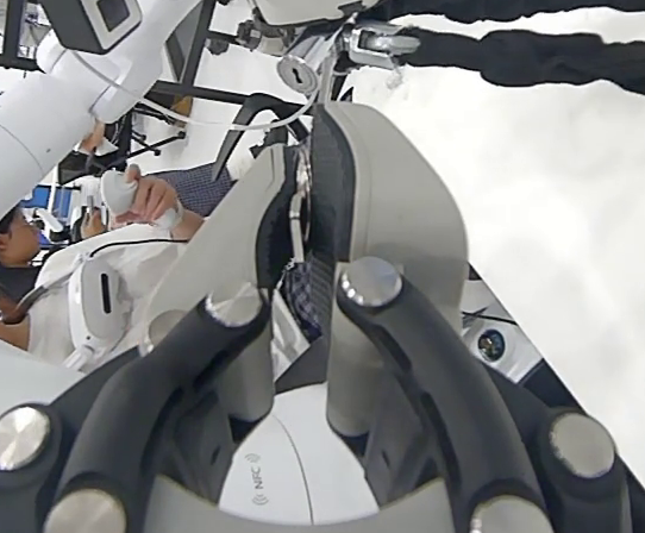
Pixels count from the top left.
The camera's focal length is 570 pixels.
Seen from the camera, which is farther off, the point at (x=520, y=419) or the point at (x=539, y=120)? the point at (x=539, y=120)
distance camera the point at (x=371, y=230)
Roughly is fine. ~10 cm
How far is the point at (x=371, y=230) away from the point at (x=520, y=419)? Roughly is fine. ~4 cm
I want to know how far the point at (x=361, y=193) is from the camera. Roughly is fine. ~10 cm
